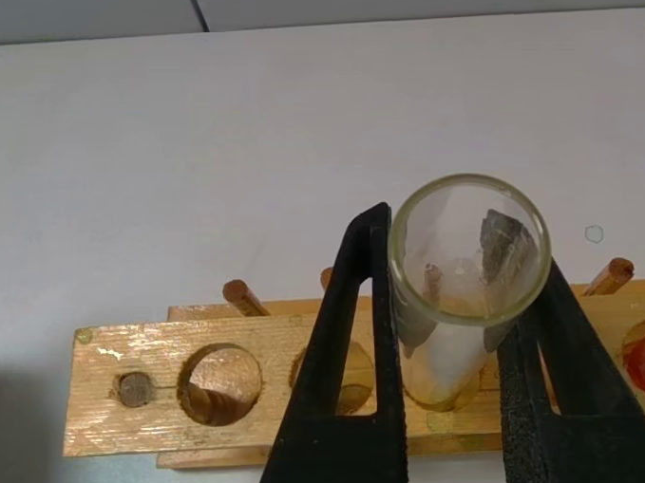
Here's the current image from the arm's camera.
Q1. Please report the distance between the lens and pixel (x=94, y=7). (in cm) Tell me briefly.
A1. Roughly 32.6 centimetres.

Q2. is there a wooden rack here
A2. yes

